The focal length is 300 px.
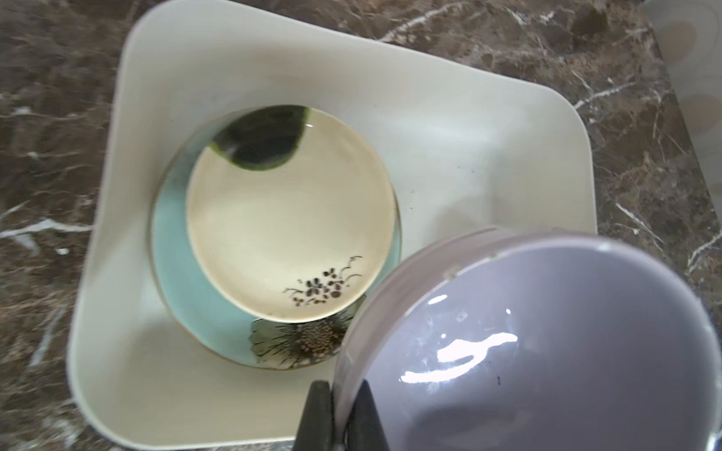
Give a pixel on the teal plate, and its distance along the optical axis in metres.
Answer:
(191,294), 0.210 metres

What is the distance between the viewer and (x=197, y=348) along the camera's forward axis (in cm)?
22.6

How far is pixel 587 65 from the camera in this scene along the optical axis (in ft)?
1.371

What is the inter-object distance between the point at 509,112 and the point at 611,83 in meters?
0.225

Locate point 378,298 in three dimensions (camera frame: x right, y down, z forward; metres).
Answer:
(0.005, 0.020, 0.089)

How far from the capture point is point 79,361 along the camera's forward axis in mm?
143

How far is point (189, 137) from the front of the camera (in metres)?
0.247

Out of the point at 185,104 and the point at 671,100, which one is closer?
the point at 185,104

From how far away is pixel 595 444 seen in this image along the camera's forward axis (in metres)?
0.118

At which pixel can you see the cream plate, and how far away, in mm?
(288, 220), 231 mm

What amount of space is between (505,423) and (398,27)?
0.343 m

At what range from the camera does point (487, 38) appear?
1.213ft

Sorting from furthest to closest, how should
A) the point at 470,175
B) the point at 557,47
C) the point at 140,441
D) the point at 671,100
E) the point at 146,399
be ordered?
the point at 671,100
the point at 557,47
the point at 470,175
the point at 146,399
the point at 140,441

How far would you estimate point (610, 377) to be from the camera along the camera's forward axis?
117 mm

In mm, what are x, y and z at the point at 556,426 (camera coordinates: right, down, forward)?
(78, 76, 127)

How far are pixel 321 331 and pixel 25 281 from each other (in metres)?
0.218

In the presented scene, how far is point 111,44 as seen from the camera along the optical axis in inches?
9.30

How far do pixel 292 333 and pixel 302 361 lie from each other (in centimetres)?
2.2

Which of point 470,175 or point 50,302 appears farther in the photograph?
point 470,175
